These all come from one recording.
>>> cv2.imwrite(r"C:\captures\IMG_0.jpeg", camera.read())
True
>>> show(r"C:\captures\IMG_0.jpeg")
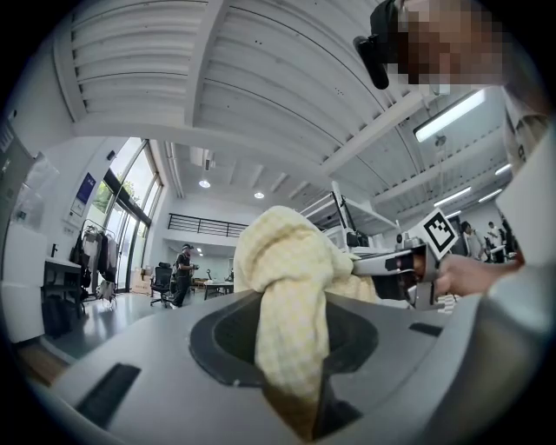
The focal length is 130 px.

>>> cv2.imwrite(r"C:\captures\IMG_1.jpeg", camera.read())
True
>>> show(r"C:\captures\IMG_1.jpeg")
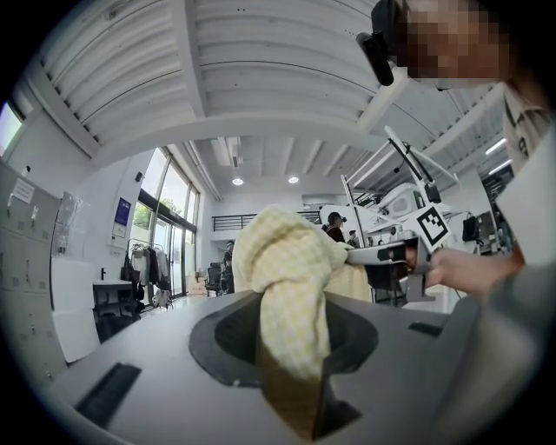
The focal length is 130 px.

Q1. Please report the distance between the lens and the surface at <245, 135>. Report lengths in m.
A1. Maybe 1.28 m.

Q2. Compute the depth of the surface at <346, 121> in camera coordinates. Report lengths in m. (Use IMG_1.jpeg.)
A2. It's 1.35 m away.

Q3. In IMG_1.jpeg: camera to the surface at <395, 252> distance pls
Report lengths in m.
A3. It's about 0.17 m away.

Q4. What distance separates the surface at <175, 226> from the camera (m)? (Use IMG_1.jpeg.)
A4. 3.81 m.

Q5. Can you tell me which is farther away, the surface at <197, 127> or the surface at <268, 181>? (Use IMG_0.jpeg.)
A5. That would be the surface at <268, 181>.

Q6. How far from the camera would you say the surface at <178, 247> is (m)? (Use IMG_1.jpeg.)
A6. 3.85 m, roughly.

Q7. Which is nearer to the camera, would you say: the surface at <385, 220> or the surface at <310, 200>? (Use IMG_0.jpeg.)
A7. The surface at <385, 220>, I think.

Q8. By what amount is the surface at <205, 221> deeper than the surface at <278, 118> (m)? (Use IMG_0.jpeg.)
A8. The gap is 5.13 m.

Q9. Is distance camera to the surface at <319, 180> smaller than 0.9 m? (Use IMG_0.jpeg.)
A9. no

